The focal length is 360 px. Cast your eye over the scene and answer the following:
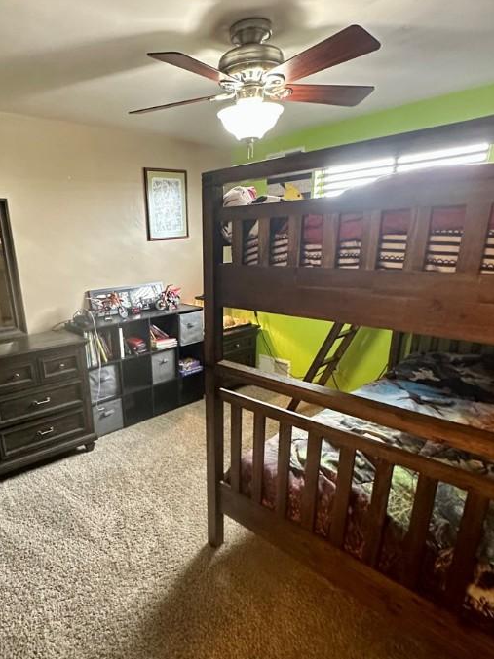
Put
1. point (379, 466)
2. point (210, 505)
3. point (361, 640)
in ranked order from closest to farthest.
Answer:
point (379, 466) → point (361, 640) → point (210, 505)

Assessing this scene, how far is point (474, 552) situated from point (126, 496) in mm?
1819

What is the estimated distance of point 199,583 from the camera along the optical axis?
5.41 ft

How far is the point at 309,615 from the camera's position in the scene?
59.7 inches

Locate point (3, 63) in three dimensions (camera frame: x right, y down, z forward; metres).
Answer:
(-1.14, -1.25, 1.66)

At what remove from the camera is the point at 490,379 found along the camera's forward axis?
7.30ft

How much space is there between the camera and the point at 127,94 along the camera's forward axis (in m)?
2.08

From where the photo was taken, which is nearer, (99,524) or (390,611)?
(390,611)

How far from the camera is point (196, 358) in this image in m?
3.46

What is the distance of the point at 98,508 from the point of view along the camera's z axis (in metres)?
2.08

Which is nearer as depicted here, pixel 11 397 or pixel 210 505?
pixel 210 505

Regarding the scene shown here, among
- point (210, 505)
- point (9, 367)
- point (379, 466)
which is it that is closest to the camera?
point (379, 466)

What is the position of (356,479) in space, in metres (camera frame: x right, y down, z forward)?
(0.44, 0.60, 1.45)

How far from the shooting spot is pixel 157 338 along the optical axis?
10.1ft

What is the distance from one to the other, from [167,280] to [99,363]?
1.10 m

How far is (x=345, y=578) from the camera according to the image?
4.33ft

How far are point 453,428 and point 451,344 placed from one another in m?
1.93

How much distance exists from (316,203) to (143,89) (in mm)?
1552

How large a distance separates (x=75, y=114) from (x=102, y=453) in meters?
2.38

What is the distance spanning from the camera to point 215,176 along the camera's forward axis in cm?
133

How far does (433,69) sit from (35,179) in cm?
262

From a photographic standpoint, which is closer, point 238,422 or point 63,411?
point 238,422

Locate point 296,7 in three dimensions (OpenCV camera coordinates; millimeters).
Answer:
(182, -1177, 1289)
